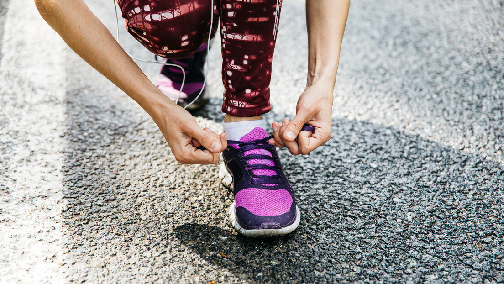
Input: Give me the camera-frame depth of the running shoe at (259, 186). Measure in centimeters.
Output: 83.7
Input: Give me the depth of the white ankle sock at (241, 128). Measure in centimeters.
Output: 86.8
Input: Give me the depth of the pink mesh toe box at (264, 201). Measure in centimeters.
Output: 82.0
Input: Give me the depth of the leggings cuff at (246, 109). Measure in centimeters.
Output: 85.5
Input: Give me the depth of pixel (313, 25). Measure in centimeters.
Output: 83.5
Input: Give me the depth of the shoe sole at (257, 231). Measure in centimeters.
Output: 78.9
